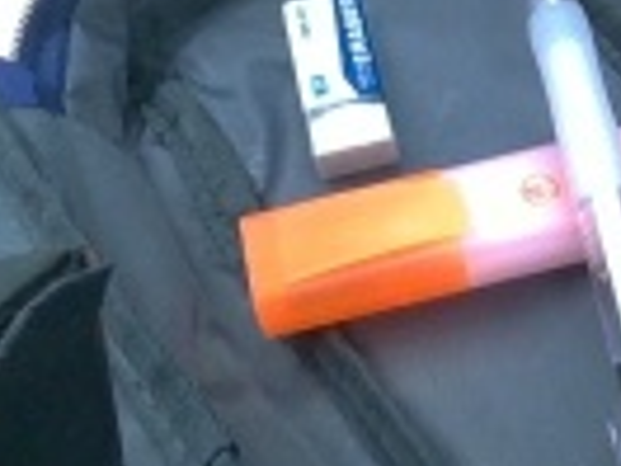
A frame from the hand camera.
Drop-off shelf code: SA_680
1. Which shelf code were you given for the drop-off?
The drop-off shelf code is SA_680.
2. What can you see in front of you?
I can see an orange-and-pink highlighter, a white eraser with a blue-and-white sleeve, and a pale pen-like object lying on dark grey fabric.
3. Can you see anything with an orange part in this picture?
Yes, there is.
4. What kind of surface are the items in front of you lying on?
Dark grey fabric, possibly a bag
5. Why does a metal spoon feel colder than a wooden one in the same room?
Metal conducts heat away from the hand faster than wood does.
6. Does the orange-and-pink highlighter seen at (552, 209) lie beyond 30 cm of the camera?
No
